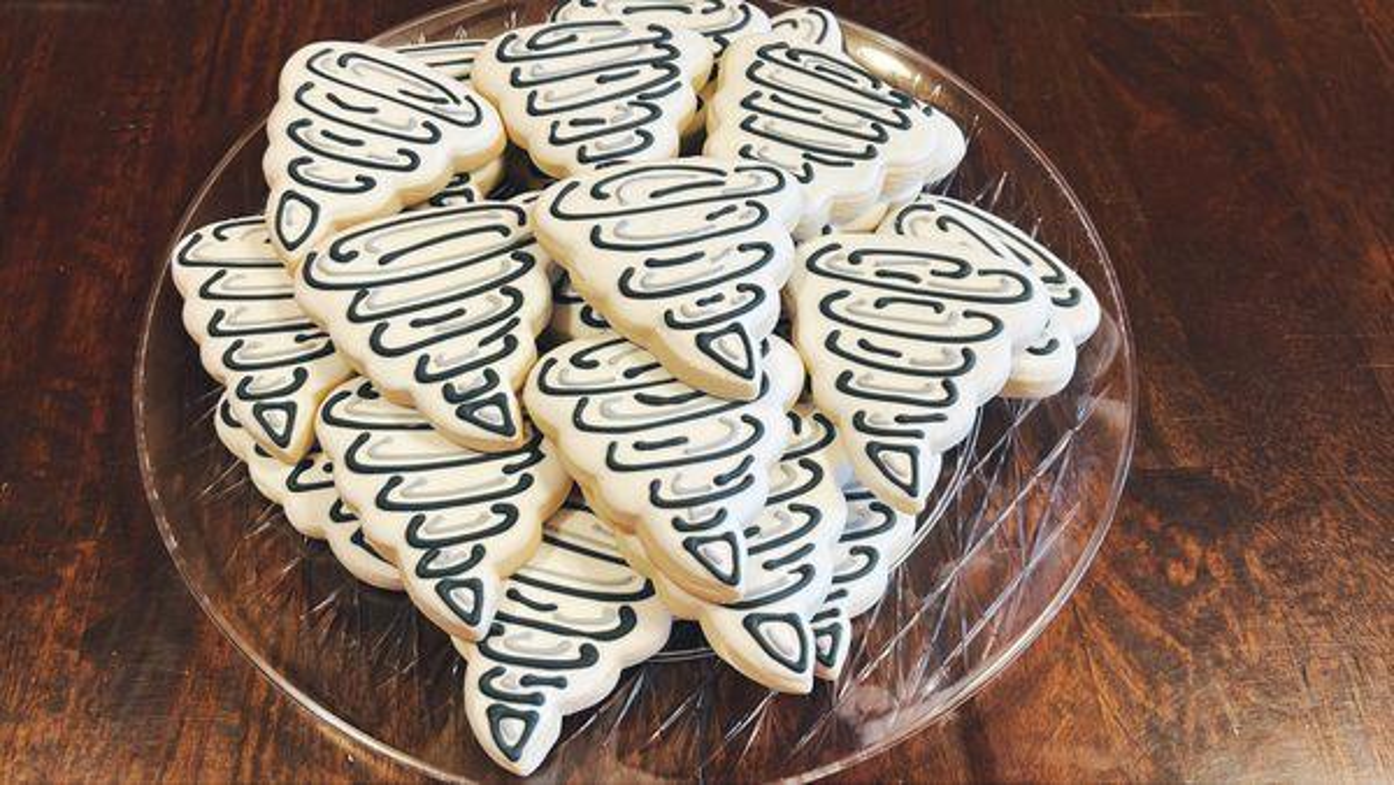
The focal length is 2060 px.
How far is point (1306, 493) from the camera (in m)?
0.72
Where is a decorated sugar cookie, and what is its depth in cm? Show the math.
Pixel: (907, 347)
Edge pixels: (881, 498), (928, 238)
Span in the image = √((928 − 881)² + (498 − 238)²) = 264 px
Real span ≈ 8.3 cm
Distance from the camera = focal length × real span / span in the image = 2060 × 8.3 / 264 = 64.8 cm
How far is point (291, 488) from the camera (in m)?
0.65
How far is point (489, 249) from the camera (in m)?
0.66
